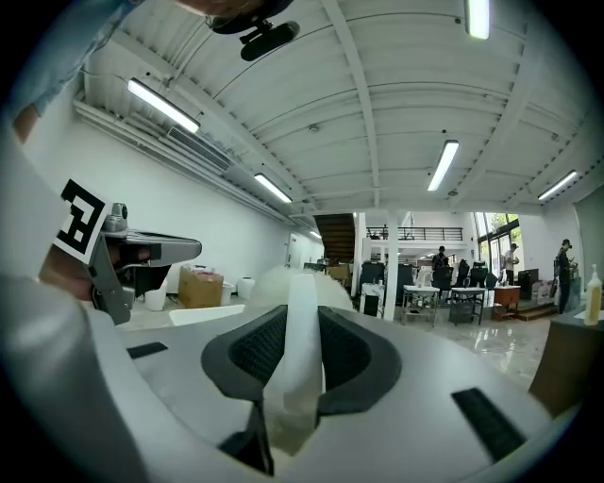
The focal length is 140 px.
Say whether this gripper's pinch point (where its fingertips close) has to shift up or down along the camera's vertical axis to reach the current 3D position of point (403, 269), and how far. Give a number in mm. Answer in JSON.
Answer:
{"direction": "down", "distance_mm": 749}

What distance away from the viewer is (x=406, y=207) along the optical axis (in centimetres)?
315.0

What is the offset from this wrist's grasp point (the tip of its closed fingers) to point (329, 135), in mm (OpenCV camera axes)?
(420, -1568, 1771)

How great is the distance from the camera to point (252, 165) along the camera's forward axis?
2.783 meters

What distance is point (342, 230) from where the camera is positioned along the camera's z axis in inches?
190.75

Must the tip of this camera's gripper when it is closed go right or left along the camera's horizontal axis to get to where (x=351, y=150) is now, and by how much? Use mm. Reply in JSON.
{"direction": "right", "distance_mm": 821}

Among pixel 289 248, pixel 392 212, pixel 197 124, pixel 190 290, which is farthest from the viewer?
pixel 289 248

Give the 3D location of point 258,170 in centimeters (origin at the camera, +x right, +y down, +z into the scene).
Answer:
(-97.6, -147.0, 295.5)

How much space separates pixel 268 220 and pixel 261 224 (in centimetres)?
35.4

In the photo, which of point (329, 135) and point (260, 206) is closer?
point (329, 135)

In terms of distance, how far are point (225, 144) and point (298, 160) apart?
1411 millimetres

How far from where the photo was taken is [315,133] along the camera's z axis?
1880 mm

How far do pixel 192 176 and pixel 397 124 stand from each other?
12.890ft

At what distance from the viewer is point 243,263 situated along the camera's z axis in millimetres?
4001

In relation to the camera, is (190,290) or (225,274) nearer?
(190,290)

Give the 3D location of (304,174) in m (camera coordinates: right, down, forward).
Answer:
(0.047, -1.340, 2.991)

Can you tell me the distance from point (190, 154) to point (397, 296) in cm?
544.4

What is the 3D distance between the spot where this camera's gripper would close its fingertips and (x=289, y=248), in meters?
5.668

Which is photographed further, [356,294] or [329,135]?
[356,294]

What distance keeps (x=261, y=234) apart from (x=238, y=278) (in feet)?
5.233

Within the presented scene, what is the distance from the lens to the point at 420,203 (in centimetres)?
298.8

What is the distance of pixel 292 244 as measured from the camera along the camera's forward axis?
19.356 feet

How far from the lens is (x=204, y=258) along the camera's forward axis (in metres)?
3.031

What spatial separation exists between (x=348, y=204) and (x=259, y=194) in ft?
8.617

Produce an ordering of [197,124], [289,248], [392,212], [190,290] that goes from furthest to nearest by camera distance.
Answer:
1. [289,248]
2. [392,212]
3. [190,290]
4. [197,124]

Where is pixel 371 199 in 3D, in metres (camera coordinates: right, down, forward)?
(1.833, -0.983, 3.544)

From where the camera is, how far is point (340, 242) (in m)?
5.201
